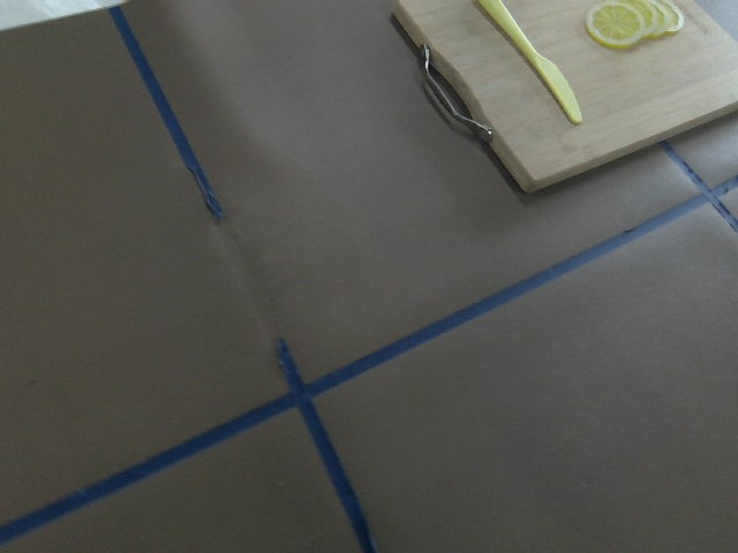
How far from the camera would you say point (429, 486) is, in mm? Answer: 304
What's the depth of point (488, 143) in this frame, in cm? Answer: 42.5
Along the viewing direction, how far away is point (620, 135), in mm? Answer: 438
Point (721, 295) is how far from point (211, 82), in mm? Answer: 412
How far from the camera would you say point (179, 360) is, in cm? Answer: 30.9
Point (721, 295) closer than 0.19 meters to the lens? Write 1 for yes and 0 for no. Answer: 0
